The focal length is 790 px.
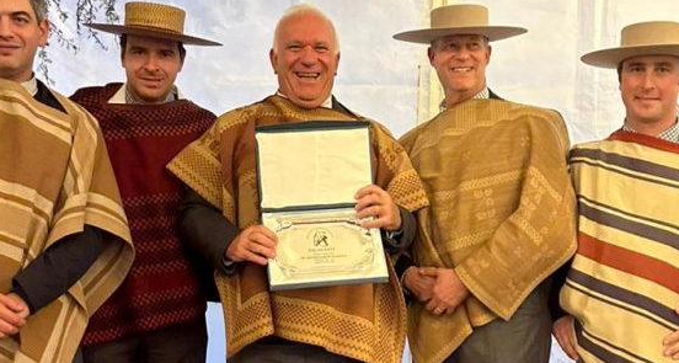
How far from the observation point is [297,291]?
2.17 metres

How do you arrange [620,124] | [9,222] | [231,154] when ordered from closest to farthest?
1. [9,222]
2. [231,154]
3. [620,124]

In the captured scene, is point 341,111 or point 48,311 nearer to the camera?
point 48,311

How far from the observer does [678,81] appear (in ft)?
7.93

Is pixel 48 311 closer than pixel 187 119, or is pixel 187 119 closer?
pixel 48 311

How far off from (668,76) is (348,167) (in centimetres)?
101

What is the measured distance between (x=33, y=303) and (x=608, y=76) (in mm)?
2451

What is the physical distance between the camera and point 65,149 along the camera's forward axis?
2.04 metres

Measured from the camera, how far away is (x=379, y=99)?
11.1ft

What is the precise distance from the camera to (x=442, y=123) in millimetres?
2522

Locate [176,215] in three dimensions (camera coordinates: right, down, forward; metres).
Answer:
(-0.51, 0.11, 2.45)

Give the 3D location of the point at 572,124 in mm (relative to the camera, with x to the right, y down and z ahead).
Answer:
(978, -237, 3365)

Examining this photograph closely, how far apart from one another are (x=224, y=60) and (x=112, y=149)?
1.02 m

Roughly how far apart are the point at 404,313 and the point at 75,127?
1048 millimetres

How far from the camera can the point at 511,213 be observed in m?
2.39

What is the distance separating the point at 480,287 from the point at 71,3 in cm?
205

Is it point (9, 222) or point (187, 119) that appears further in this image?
point (187, 119)

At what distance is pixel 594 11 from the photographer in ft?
10.9

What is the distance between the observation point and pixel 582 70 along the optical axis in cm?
334

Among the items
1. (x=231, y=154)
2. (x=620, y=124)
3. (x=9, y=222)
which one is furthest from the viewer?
(x=620, y=124)

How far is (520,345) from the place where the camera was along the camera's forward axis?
2.36m

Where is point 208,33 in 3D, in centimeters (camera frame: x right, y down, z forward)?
(-55, -62, 334)

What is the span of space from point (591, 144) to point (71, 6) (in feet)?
6.94
